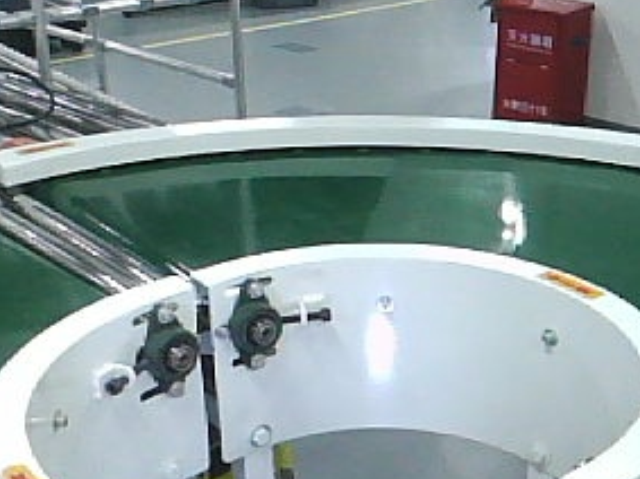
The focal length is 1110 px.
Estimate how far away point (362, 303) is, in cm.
128.2
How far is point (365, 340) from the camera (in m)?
1.305
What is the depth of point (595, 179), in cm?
166.2
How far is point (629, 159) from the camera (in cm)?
165.4
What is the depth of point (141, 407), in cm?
117.4
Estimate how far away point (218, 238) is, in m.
1.411
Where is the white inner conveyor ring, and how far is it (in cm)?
(329, 425), 135.0 cm
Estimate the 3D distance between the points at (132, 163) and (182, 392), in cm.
58.4
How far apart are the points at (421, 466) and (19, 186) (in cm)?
106.5
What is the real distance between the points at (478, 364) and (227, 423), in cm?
29.8
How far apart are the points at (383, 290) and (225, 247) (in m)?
0.234
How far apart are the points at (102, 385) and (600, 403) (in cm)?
50.8
